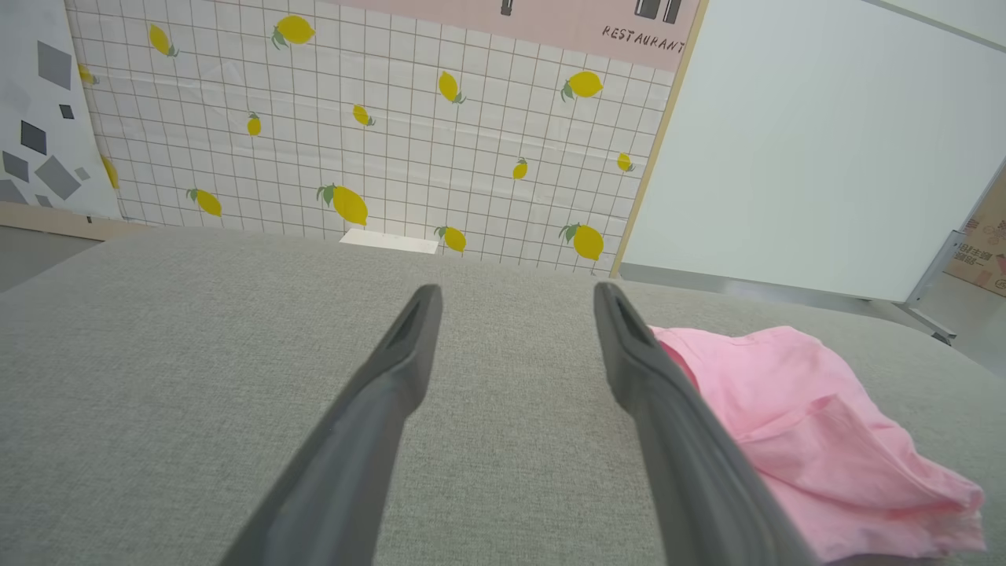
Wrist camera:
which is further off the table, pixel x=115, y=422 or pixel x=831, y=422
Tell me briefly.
It's pixel x=831, y=422.
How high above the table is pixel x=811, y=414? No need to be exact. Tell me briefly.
It's 57 mm up.
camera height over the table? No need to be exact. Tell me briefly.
The camera is at 201 mm.
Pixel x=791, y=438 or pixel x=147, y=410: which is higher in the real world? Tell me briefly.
Pixel x=791, y=438 is higher.
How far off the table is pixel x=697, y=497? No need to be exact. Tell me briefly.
It's 149 mm up.
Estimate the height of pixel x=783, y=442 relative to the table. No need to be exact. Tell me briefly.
It's 47 mm up.
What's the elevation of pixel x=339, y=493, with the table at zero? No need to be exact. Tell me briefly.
Its height is 140 mm.
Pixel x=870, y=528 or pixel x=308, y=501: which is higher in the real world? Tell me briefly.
It's pixel x=308, y=501.
